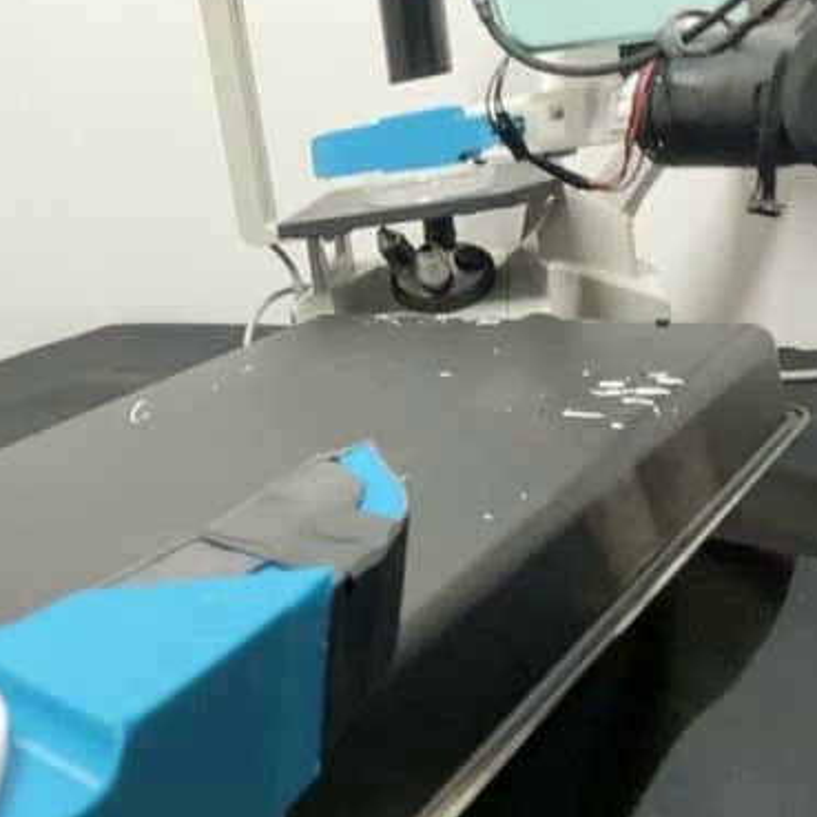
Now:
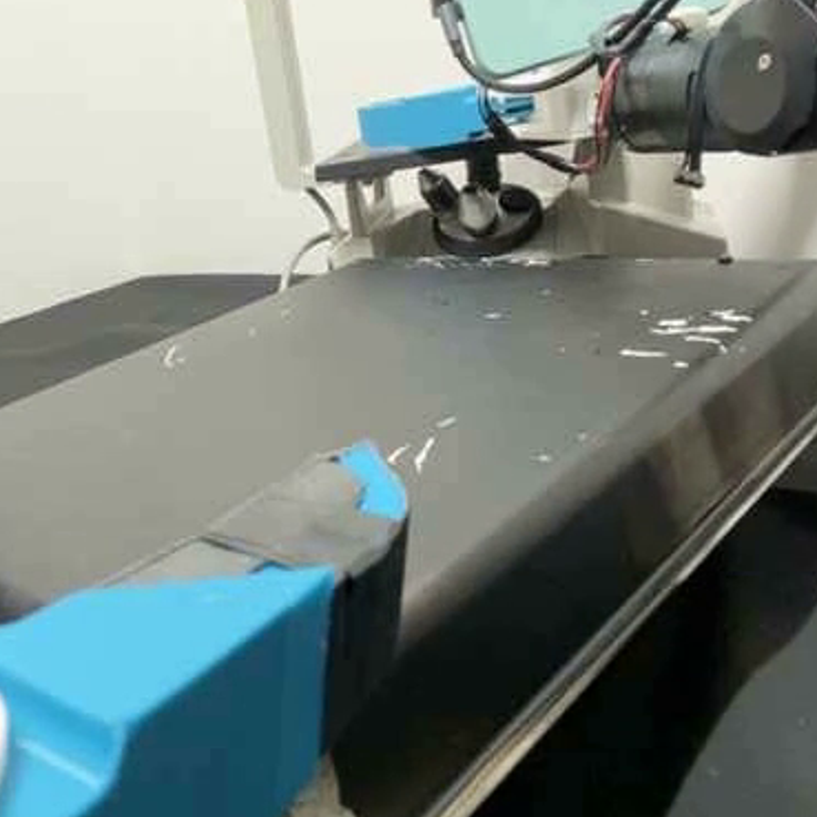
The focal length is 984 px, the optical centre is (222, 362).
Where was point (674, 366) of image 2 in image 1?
[610, 427]
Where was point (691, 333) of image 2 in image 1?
[628, 394]
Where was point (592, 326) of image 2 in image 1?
[537, 386]
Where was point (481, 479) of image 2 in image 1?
[431, 535]
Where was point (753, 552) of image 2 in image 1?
[693, 603]
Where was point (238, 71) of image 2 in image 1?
[203, 128]
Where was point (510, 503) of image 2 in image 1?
[457, 559]
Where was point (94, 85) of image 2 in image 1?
[62, 138]
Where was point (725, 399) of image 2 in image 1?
[659, 458]
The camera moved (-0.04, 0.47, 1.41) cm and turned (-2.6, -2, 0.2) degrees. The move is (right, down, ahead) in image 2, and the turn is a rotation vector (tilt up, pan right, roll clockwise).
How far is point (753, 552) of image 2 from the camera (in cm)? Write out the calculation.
Match in image 1: (693, 603)
Lens distortion: too large to triangulate
Estimated depth ≈ 39.3 cm
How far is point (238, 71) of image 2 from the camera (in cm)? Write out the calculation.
Match in image 1: (203, 128)
Lens distortion: small
With the camera's turn undone = (203, 128) rotated by (2.6, 2, -0.2) degrees = (236, 80)
Shift in y = 80 - 71 = 9 px, too small to triangulate
Estimated depth ≈ 113.9 cm
